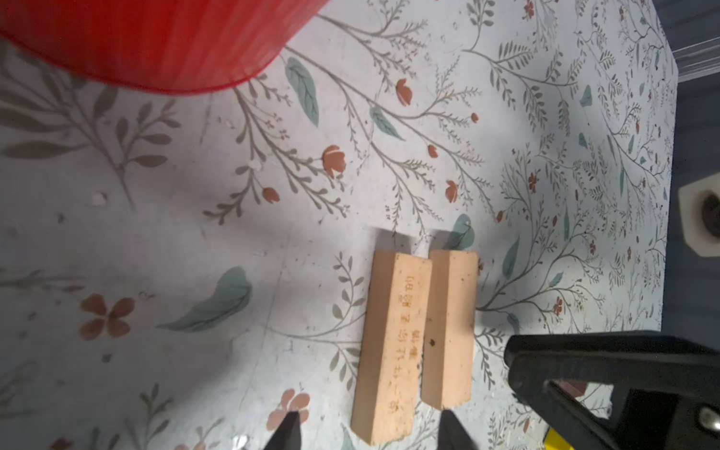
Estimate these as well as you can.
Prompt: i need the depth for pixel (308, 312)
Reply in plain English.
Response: It's about 12.7cm away.

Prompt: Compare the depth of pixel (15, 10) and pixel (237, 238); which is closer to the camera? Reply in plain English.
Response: Going with pixel (15, 10).

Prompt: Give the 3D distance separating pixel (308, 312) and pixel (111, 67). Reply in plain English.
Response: It's about 9.1cm.

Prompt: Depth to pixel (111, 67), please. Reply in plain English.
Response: The camera is 8.4cm from pixel (111, 67).

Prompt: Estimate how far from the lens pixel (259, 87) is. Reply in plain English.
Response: Pixel (259, 87) sits about 11.7cm away.

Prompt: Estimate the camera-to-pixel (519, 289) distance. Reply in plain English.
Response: Maybe 22.8cm.

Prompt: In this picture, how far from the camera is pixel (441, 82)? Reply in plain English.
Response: Depth: 17.7cm.

